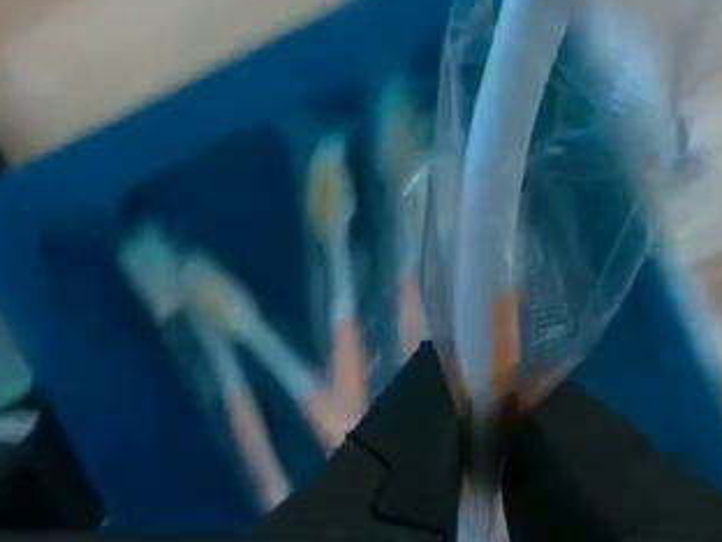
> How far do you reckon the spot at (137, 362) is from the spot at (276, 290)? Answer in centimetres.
approx 5.7 cm
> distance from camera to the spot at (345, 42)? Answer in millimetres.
Maybe 215 mm.
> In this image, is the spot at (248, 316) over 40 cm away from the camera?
No
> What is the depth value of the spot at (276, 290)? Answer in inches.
About 10.7 in from the camera.
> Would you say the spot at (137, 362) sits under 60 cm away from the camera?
Yes
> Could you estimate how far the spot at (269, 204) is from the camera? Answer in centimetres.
26.8 cm.
